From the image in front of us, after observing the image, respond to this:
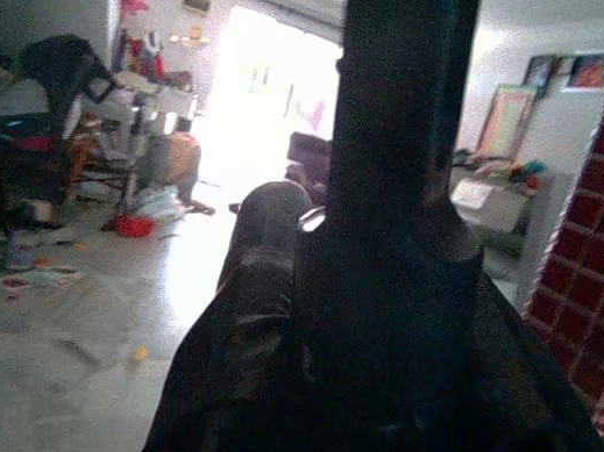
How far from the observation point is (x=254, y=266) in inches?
2.86

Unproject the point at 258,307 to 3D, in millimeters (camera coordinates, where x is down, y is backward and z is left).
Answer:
(11, -66, 6)

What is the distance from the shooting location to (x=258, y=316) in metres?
0.065

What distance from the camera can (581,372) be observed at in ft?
2.076

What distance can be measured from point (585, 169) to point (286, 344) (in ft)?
2.460

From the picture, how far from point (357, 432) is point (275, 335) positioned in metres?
0.016

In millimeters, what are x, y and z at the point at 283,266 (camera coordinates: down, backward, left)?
(6, -73, 3)

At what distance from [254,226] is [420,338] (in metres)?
0.042

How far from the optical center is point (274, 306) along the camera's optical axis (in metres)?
0.066

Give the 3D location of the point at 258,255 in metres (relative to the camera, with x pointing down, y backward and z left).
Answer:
(0.005, -0.076, 0.007)

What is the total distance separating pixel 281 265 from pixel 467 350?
0.030m

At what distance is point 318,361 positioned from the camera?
0.061 m

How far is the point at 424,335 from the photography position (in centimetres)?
5.6

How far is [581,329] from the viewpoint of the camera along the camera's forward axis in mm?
643

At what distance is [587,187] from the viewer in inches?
26.50

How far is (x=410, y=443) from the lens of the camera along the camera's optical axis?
60 mm

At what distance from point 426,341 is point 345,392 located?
0.041 ft
